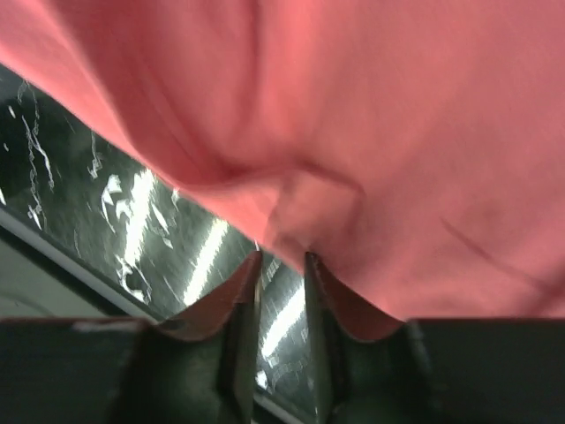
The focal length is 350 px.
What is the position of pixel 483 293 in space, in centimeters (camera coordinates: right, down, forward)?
(7.7, 3.0, 13.4)

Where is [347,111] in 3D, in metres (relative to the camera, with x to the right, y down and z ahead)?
(0.022, -0.038, 0.127)

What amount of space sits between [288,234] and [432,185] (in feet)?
0.20

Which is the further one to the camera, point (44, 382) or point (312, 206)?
point (312, 206)

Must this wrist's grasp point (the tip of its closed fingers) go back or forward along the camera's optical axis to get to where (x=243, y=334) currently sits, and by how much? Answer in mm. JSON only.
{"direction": "back", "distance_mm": 54}

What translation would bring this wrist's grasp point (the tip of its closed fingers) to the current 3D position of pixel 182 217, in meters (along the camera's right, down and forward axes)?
(-0.055, -0.018, 0.038)

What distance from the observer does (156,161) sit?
5.60 inches

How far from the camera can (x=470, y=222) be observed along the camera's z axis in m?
0.13

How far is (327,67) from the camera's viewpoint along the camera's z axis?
0.395ft

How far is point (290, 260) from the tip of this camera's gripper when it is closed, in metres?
0.009

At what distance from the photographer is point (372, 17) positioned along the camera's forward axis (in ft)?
0.36

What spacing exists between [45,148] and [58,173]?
0.052ft

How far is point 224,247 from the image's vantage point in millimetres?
185

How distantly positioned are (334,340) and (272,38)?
0.337ft

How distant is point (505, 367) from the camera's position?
0.102 ft

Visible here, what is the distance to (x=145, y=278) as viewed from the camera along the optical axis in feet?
0.74

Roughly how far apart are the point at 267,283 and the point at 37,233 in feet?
0.62

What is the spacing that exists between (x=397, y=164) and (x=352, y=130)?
0.02 metres

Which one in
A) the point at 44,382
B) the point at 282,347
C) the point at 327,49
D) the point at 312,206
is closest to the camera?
the point at 44,382

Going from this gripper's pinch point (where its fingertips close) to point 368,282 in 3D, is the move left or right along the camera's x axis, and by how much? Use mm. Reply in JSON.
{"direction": "right", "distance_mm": 37}

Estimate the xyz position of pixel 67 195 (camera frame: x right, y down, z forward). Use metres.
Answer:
(-0.140, -0.013, 0.219)

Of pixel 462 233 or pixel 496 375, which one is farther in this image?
pixel 462 233

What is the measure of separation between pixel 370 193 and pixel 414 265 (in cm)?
3.5

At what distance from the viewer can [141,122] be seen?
140 mm

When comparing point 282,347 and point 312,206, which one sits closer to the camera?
point 312,206

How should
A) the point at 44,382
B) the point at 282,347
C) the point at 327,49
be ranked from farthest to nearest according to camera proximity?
the point at 282,347, the point at 327,49, the point at 44,382

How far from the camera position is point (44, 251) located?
10.25 inches
